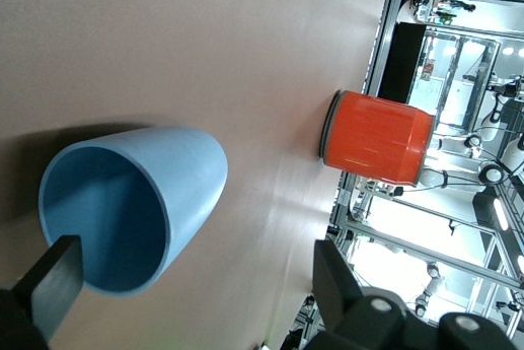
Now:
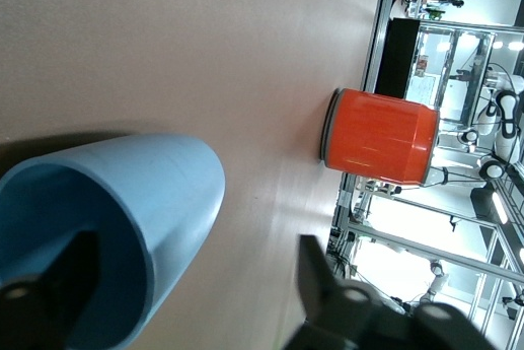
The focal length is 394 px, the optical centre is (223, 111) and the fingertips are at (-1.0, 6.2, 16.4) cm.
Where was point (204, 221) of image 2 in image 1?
[209, 200]
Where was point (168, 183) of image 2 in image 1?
[183, 166]
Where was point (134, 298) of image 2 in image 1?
[151, 256]
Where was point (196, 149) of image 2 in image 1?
[205, 141]
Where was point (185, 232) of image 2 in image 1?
[194, 206]
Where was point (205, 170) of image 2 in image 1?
[212, 159]
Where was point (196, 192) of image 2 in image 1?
[204, 175]
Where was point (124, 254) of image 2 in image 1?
[144, 223]
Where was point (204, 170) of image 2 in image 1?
[211, 159]
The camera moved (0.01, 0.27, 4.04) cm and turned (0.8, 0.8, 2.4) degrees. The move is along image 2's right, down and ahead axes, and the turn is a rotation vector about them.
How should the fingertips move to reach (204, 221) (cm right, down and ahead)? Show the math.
In image 1: (209, 200)
Lens distortion: small
With the camera's turn undone = (209, 200) rotated by (-0.8, -0.8, -2.4) degrees = (207, 206)
Disparity in y = 206 - 221 = -15 px
Pixels from centre = 206 - 111 = 95 px
Depth = (focal length × move down - pixels from centre × move ahead) / disparity = (394 × 0.27 - 95 × 4.04) / (-15) = (106.38 - 383.8) / (-15) = -277.42 / (-15) = 18.5 cm
Right of the camera = (x - centre x) × depth / focal length = (204 - 223) × 18.5 / 394 = -0.9 cm
Down from the camera = (y - centre y) × depth / focal length = (221 - 111) × 18.5 / 394 = 5.2 cm
Offset = (right, down, depth) - fingertips = (-0.9, 5.2, 18.5) - (-1.0, 6.2, 16.4) = (0.1, -1.0, 2.1) cm
Between the fingers? no
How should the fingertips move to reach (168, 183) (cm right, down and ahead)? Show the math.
In image 1: (183, 166)
Lens distortion: small
With the camera's turn undone = (183, 166) rotated by (-0.8, -0.8, -2.4) degrees = (180, 173)
Disparity in x = 180 - 168 = 12 px
Pixels from centre = 180 - 223 = -43 px
Depth = (focal length × move right - pixels from centre × move ahead) / disparity = (394 × 0.01 - (-43) × 4.04) / 12 = (3.94 - (-173.72)) / 12 = 177.66 / 12 = 14.8 cm
Right of the camera = (x - centre x) × depth / focal length = (168 - 223) × 14.8 / 394 = -2.1 cm
Down from the camera = (y - centre y) × depth / focal length = (183 - 111) × 14.8 / 394 = 2.7 cm
Offset = (right, down, depth) - fingertips = (-2.1, 2.7, 14.8) - (-1.0, 6.2, 16.4) = (-1.1, -3.5, -1.6) cm
Between the fingers? no
